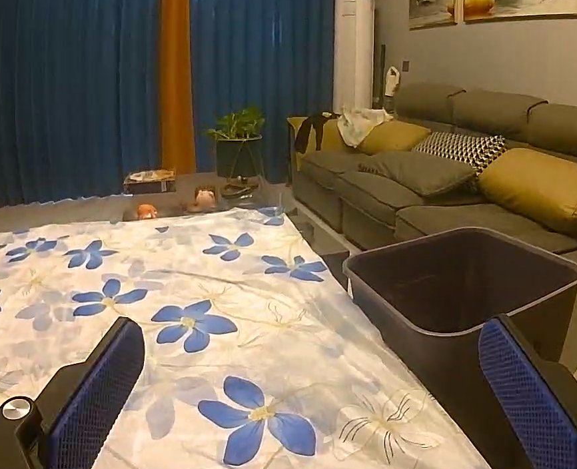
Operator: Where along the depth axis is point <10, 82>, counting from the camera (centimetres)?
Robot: 257.9 cm
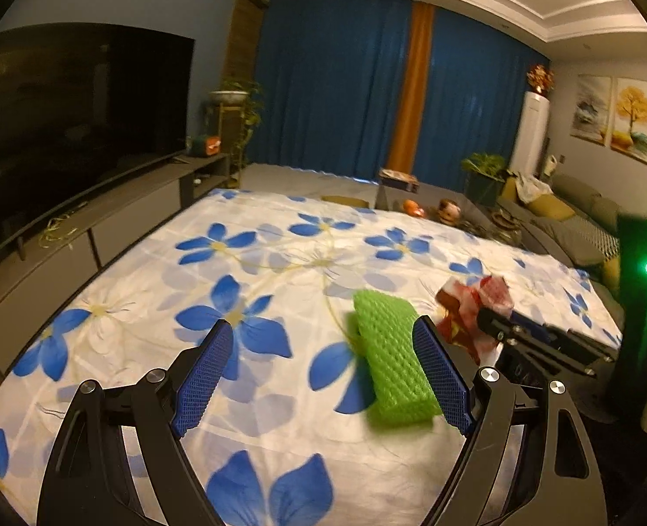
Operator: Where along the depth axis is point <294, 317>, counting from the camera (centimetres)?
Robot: 22.5 cm
